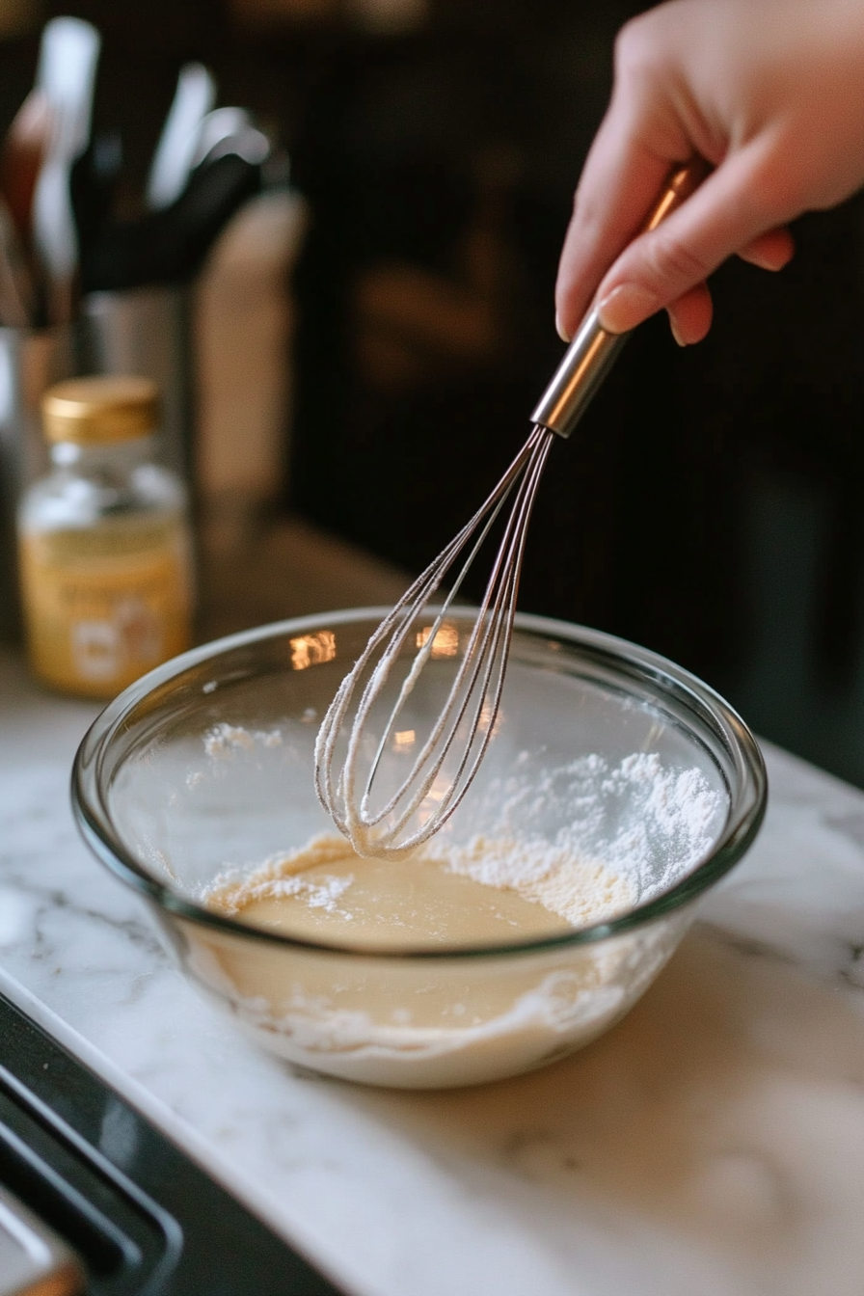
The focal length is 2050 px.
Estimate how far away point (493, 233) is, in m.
0.90
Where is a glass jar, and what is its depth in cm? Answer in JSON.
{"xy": [104, 542], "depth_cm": 83.5}
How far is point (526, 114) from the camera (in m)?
0.87
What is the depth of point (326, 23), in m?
0.93
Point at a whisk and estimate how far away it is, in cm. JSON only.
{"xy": [434, 640], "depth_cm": 73.9}
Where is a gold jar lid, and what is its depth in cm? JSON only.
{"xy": [100, 410], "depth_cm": 80.8}
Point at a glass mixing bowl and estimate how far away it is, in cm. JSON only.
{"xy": [534, 786], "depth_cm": 75.0}
